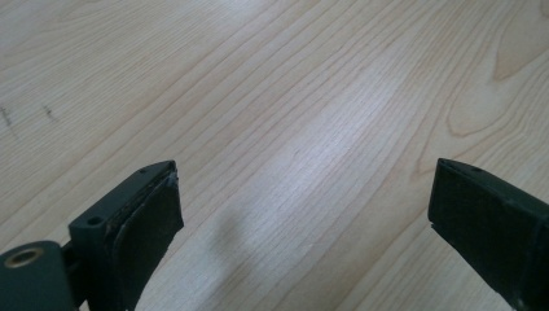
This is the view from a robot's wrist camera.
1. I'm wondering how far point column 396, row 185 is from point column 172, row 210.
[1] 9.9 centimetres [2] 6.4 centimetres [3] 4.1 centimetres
[1]
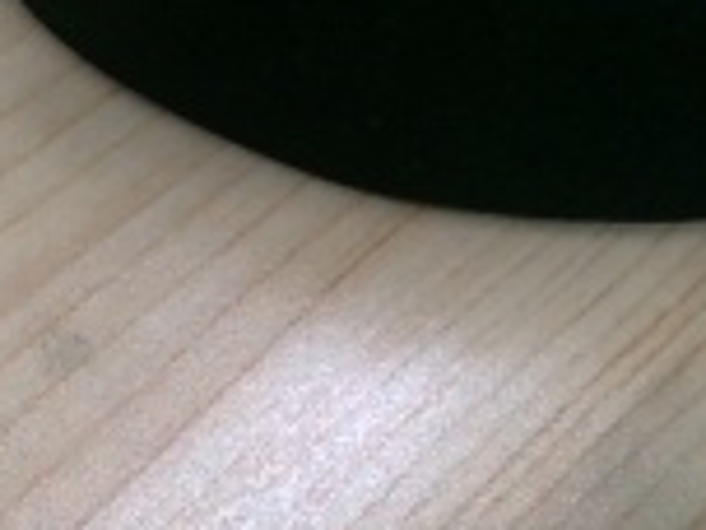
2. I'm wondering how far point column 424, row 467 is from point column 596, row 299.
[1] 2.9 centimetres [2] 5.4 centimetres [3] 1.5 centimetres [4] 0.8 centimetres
[1]
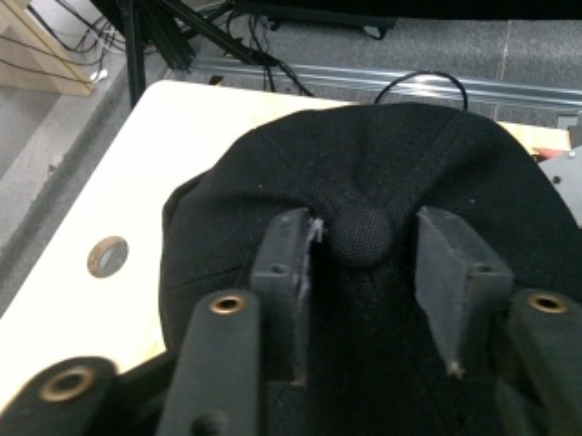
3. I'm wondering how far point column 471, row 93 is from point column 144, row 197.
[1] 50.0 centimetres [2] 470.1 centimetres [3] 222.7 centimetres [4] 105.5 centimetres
[4]
